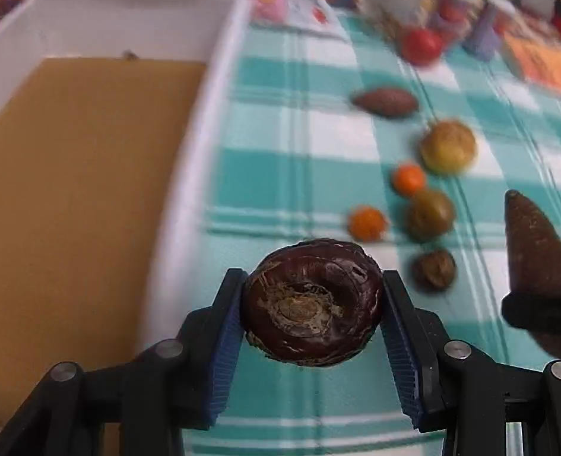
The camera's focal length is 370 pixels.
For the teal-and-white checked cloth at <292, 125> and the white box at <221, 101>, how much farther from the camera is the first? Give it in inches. 5.4 inches
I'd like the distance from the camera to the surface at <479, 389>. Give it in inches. 2.4 inches
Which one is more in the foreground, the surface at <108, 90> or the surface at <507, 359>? the surface at <507, 359>
